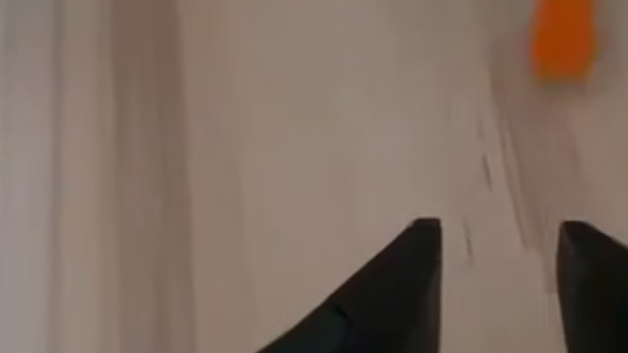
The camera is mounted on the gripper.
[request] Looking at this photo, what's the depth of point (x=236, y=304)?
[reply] roughly 22.7 centimeters
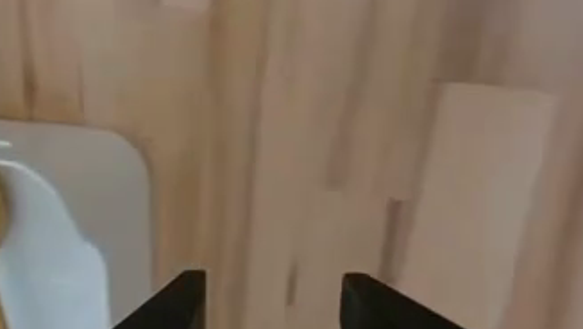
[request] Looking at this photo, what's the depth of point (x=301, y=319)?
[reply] roughly 27.4 centimeters
